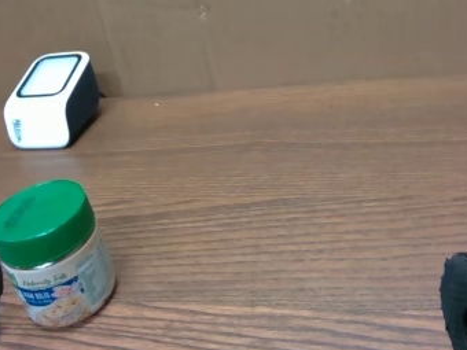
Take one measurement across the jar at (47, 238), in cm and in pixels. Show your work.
Physical span: about 10.0 cm
Endpoints: (27, 188), (80, 319)
Span in pixels = sqrt((80 - 27)^2 + (319 - 188)^2) = 141 px
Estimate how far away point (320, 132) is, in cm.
50.3
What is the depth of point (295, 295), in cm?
30.9
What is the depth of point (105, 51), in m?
0.669
